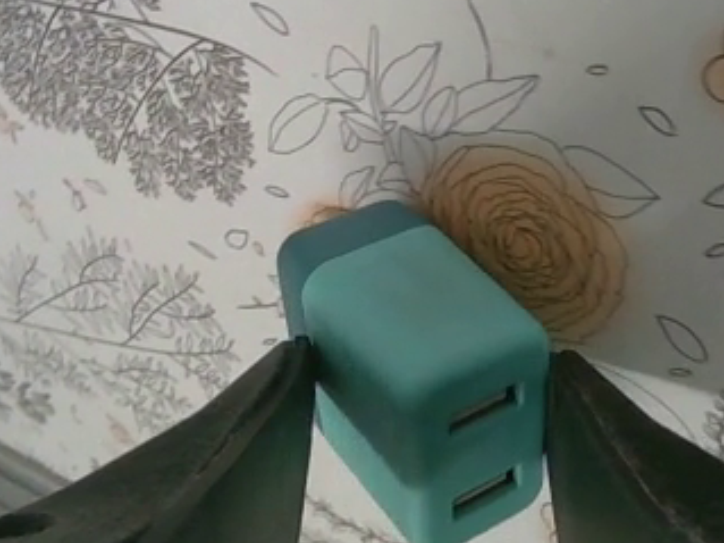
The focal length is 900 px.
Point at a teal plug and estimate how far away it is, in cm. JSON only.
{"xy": [430, 362], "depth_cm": 12.7}
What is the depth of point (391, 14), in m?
0.142
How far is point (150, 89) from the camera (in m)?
0.189
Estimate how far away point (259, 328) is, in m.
0.211
